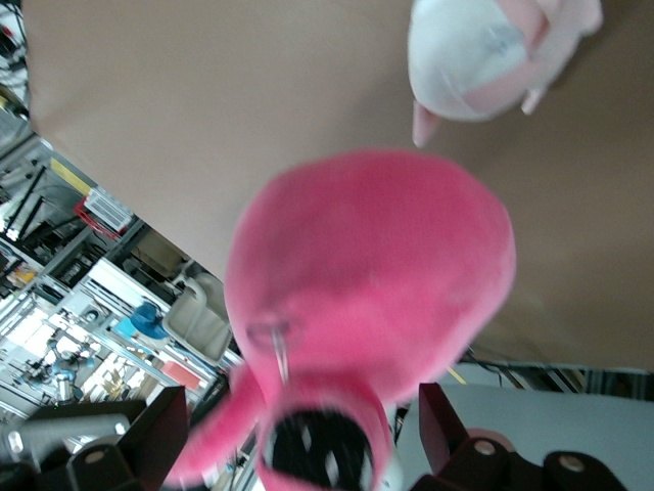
Prompt: how far do the fingers have to go forward to get to the pink toy at pixel (371, 265)
Round it. Don't use digits.
Response: Seven centimetres

Prompt: For a straight-on approach to the pink toy at pixel (371, 265), what lateral and vertical repositioning does the gripper need first? Round it. Don't use digits.
Response: Right four centimetres, then up four centimetres

